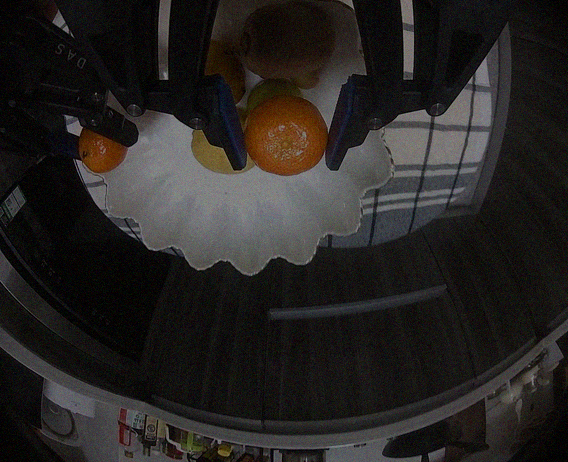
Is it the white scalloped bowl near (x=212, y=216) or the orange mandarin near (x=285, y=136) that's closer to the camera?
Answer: the orange mandarin
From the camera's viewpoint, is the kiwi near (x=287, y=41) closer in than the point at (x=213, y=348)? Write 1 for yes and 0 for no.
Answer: 1
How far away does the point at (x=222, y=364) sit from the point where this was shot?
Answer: about 50.3 centimetres
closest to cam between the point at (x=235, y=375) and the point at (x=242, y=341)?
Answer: the point at (x=235, y=375)
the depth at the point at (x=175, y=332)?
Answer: about 58.6 centimetres
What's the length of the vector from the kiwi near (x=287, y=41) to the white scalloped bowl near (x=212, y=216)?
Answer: about 20.3 centimetres
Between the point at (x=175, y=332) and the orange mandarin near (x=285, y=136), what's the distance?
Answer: about 73.6 centimetres
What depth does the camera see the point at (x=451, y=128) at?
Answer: about 18.5 centimetres
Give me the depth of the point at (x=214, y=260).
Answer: about 24.3 centimetres
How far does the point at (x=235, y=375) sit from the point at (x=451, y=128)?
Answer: about 69.3 centimetres
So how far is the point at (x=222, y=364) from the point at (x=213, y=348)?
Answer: about 6.2 centimetres
